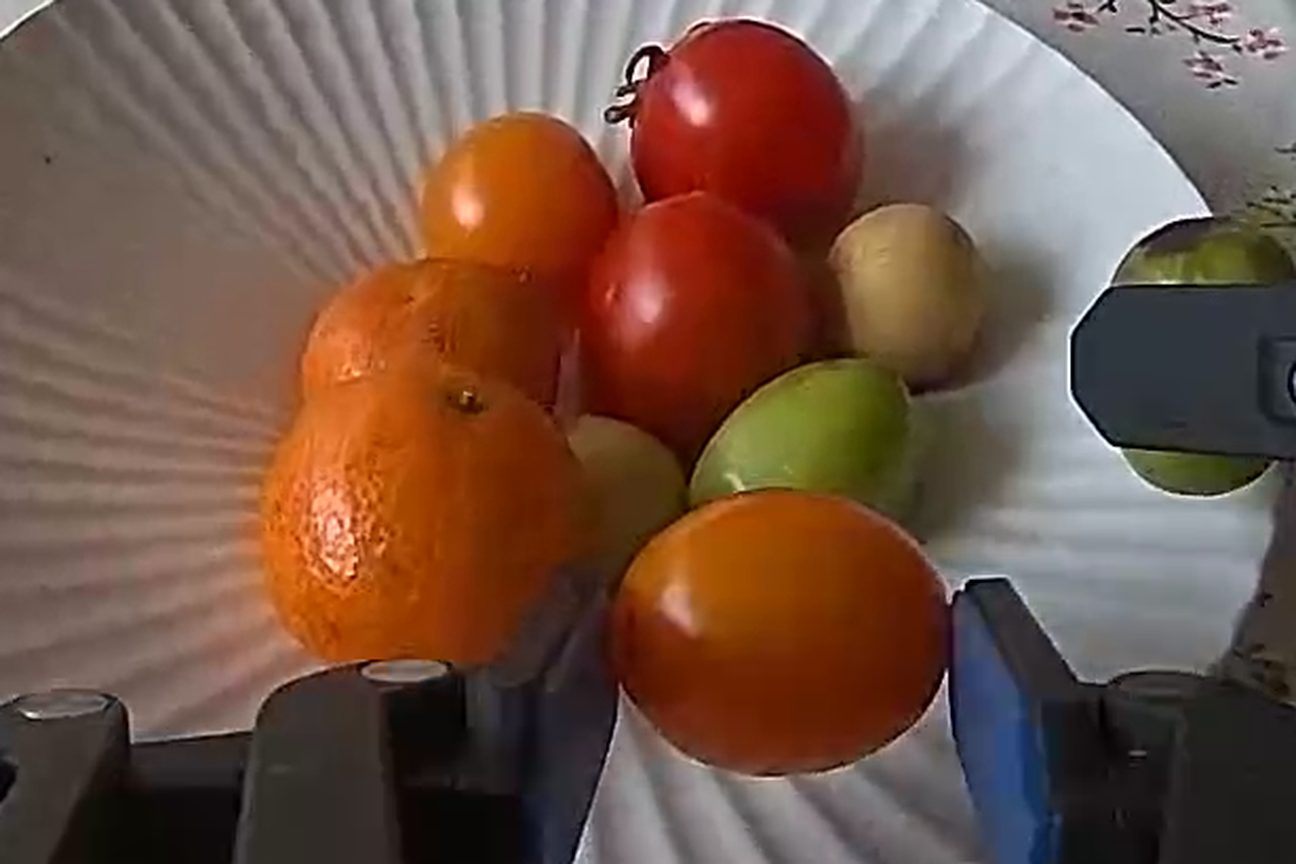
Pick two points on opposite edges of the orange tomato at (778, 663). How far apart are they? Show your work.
Real span: about 2.6 cm
Edge pixels: (778, 492), (778, 774)
Apparent span = 774 - 492 = 282 px
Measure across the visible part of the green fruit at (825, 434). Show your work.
Real span: about 2.6 cm
Edge pixels: (722, 429), (916, 440)
Apparent span = sqrt((916 - 722)^2 + (440 - 429)^2) = 194 px
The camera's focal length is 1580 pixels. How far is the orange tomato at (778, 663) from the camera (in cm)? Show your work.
Distance from the camera = focal length * real span / apparent span = 1580 * 2.6 / 282 = 14.6 cm
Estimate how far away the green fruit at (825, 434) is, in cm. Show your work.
Distance from the camera = focal length * real span / apparent span = 1580 * 2.6 / 194 = 21.2 cm
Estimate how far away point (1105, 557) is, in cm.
20.5
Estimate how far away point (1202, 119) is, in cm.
32.9
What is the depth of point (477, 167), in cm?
24.1
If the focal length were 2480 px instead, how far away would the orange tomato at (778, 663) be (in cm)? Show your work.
Distance from the camera = focal length * real span / apparent span = 2480 * 2.6 / 282 = 22.9 cm
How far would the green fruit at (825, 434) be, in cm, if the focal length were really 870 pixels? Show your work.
Distance from the camera = focal length * real span / apparent span = 870 * 2.6 / 194 = 11.7 cm
